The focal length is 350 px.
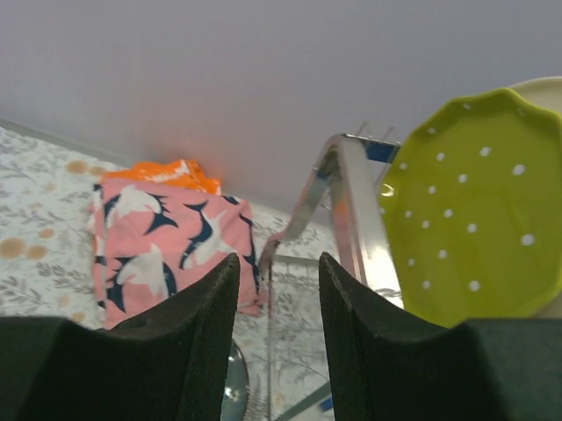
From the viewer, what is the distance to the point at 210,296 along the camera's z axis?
0.093m

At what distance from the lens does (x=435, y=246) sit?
283mm

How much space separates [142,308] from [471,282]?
18.45 inches

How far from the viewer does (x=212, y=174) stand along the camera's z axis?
74.6 cm

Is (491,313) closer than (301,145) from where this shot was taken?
Yes

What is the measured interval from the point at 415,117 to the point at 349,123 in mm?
108

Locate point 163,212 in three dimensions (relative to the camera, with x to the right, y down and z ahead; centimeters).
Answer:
(-19.9, -0.3, 58.5)

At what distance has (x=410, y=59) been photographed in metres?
0.499

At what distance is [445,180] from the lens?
28.7cm

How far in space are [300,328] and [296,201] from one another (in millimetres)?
274

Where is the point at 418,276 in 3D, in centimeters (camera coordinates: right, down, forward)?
(11.8, 5.4, 29.5)

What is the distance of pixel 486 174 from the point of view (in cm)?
24.9

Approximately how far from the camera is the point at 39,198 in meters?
0.633

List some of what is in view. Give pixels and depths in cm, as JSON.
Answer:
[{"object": "lime plate", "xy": [474, 231], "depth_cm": 24.9}]

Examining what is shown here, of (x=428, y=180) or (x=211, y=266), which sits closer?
(x=428, y=180)

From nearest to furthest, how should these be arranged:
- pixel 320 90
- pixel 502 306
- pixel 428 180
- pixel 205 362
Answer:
pixel 205 362, pixel 502 306, pixel 428 180, pixel 320 90

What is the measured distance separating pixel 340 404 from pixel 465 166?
0.236 meters

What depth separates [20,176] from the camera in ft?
2.138
